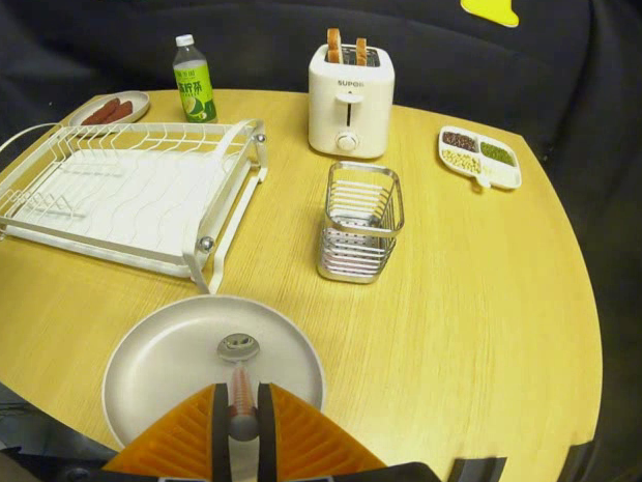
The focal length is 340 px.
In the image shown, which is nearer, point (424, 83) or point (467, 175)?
point (467, 175)

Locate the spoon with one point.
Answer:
[237,355]

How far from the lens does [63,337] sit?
26.7 cm

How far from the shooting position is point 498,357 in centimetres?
29.5

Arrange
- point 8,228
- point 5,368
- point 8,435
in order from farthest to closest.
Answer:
point 8,435, point 8,228, point 5,368

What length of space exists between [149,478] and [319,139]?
49.7 centimetres

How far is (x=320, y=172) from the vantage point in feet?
1.577

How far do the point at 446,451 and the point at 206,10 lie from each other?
928mm

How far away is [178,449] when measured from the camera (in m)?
0.077

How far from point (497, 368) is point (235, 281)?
294mm

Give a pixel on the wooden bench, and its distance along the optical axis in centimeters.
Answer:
[488,315], 32.9 centimeters

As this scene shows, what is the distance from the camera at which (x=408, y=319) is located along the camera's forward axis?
0.321 metres

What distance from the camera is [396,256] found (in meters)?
0.378

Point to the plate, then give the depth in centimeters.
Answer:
(156,367), 24.9 centimeters

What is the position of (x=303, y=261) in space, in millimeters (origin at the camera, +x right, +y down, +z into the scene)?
(-18, 25, 366)

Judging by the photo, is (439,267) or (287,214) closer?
(439,267)

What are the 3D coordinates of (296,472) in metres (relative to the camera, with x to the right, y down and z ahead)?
(-0.002, 0.073, 0.074)

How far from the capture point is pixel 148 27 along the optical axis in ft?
1.902

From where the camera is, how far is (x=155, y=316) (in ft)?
0.846

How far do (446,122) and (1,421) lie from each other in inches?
66.69
